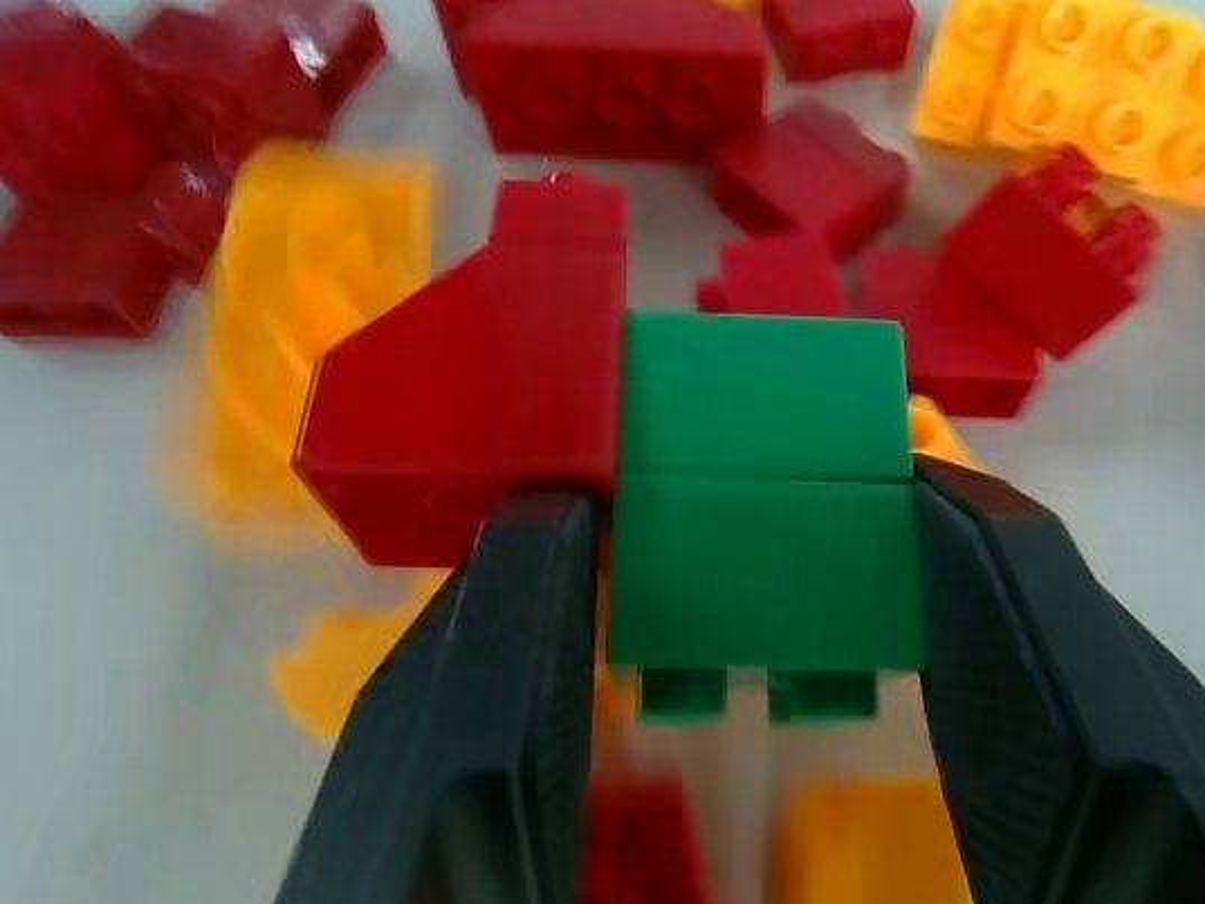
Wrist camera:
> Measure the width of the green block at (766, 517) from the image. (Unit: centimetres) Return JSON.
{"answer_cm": 3}
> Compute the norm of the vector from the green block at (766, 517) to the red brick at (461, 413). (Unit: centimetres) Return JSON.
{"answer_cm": 3}
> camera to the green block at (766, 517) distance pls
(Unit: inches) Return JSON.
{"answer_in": 4}
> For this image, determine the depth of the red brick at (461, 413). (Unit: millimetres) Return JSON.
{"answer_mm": 91}
